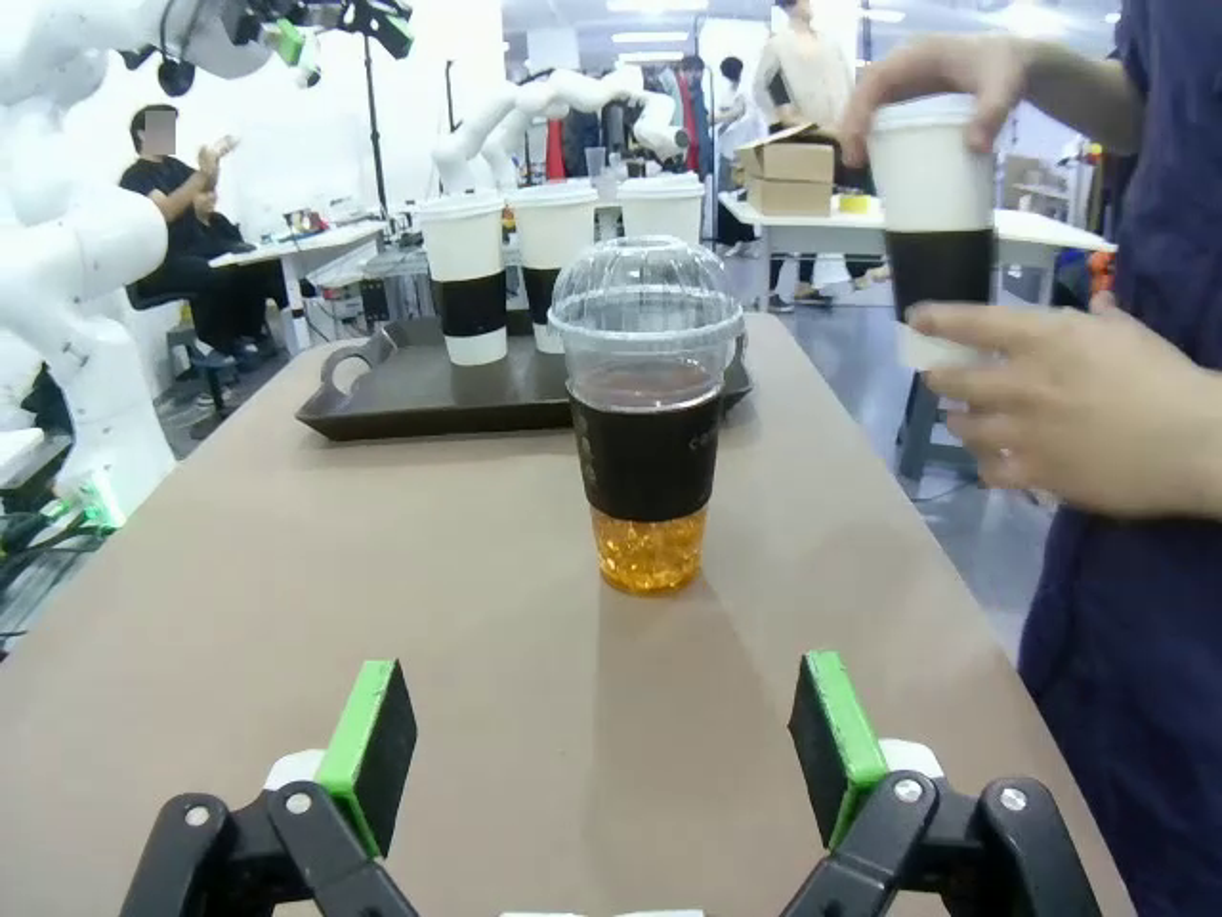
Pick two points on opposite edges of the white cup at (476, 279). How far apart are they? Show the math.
Real size: about 7.2 cm
Edge pixels: (432, 281), (505, 278)
Apparent size = sqrt((505 - 432)^2 + (281 - 278)^2) = 73 px
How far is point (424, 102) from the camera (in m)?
2.390
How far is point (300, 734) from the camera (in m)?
0.282
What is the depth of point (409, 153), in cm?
244.1
